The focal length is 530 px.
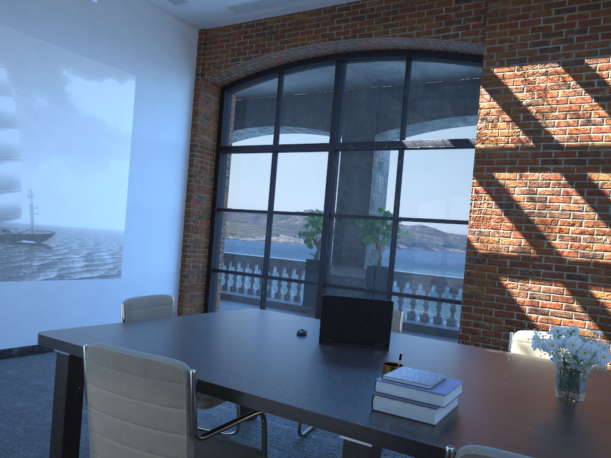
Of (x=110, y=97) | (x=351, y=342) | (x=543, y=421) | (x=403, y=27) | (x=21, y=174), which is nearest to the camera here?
(x=543, y=421)

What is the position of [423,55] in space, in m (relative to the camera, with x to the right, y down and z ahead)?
(1.28, -2.09, 5.69)

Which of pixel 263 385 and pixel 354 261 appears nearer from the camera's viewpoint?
pixel 263 385

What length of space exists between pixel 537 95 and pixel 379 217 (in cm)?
203

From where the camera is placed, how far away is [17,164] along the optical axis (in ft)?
16.6

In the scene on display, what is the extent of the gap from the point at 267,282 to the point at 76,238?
234 centimetres

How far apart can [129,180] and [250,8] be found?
2.44 meters

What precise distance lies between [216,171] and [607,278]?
191 inches

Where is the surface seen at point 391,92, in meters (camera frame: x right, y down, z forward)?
(0.97, -1.78, 5.98)

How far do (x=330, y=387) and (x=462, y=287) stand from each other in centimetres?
374

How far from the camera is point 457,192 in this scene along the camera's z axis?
5.55 meters

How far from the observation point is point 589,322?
175 inches

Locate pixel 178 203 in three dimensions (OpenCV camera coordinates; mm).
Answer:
(-1650, -602, 6848)

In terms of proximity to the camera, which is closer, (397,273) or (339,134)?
(397,273)

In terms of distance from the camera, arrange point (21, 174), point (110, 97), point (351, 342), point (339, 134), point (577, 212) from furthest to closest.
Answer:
point (339, 134)
point (110, 97)
point (21, 174)
point (577, 212)
point (351, 342)

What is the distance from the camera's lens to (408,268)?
5.82 m

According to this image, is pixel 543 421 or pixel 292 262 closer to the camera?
pixel 543 421

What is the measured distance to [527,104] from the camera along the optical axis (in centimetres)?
476

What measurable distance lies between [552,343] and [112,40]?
553cm

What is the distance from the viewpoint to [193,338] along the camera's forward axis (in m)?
2.82

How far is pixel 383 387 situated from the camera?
185cm

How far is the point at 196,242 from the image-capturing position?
705 cm

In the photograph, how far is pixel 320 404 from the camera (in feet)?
6.11
